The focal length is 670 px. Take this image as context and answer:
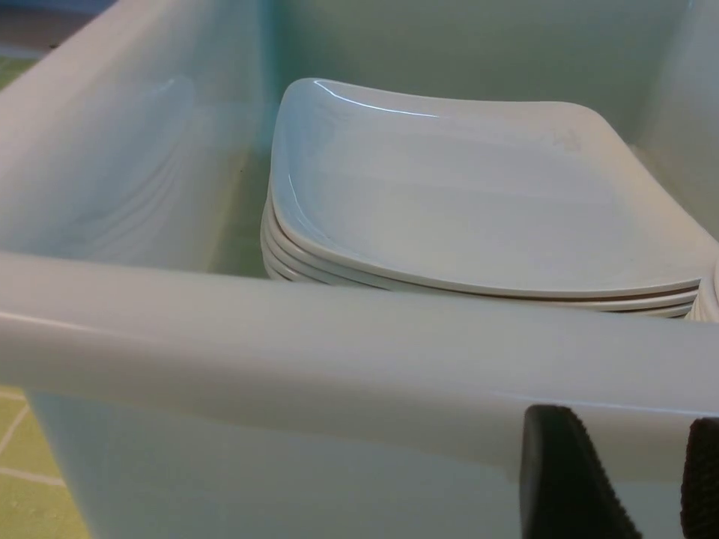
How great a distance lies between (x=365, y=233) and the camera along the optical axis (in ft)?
1.115

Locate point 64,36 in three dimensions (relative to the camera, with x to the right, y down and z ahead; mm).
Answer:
(-288, -228, 679)

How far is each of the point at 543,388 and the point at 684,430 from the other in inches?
0.98

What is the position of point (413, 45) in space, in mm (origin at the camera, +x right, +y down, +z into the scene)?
(44, -180, 544)

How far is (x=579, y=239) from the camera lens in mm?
365

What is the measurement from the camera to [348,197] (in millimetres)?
378

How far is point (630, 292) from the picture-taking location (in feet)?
1.025

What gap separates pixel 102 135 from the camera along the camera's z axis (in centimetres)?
21.5

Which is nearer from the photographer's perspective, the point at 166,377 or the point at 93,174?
the point at 166,377

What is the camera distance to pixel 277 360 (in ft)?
0.400

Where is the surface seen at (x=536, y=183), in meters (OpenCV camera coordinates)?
(0.111, -0.054, 0.421)

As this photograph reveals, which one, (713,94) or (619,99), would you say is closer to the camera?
(713,94)

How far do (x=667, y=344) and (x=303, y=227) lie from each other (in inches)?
7.99

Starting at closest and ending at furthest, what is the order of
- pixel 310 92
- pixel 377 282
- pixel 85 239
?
pixel 85 239, pixel 377 282, pixel 310 92

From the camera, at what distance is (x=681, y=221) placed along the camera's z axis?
37.4cm

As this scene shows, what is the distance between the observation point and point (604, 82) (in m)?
0.568

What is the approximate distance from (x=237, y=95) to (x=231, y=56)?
26 mm

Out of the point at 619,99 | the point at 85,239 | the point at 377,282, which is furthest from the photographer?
the point at 619,99

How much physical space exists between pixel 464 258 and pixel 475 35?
0.915 ft

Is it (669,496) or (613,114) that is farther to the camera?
(613,114)

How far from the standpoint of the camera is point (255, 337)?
4.95 inches

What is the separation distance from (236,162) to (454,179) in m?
0.137

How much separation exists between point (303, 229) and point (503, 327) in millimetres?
187
